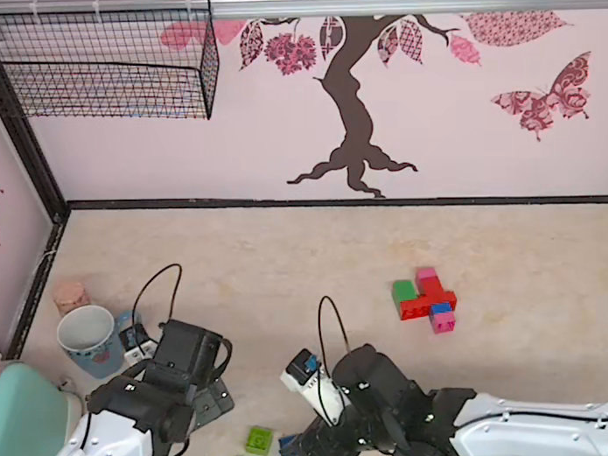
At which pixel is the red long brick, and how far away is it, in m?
(410, 309), 1.056 m
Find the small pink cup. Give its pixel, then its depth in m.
(68, 296), 0.956 m
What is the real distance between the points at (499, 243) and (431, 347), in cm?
26.1
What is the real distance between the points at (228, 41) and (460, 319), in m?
0.591
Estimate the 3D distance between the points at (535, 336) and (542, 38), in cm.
48.7
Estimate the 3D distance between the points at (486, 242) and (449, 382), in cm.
30.5
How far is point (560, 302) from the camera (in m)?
1.092
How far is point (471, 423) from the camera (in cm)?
60.6
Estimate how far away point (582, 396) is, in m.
0.981
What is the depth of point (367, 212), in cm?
124.0
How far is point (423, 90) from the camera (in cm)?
110.5
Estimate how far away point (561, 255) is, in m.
1.153
